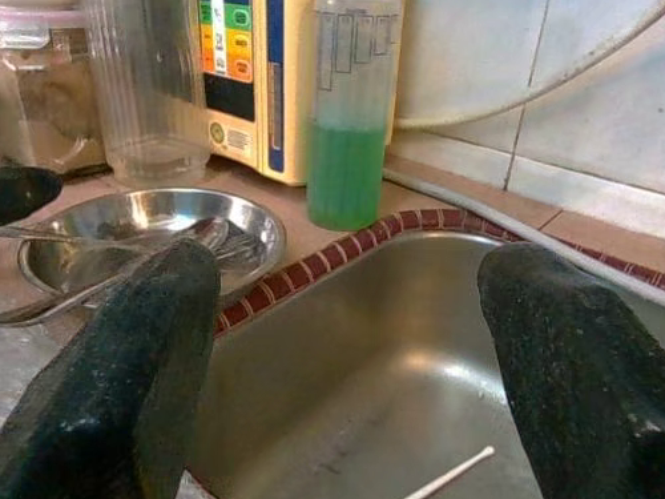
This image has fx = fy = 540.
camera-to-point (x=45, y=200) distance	12 inches
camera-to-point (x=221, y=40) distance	17 inches
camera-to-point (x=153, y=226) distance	15 inches
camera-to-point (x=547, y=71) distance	18 inches
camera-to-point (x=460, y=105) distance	20 inches
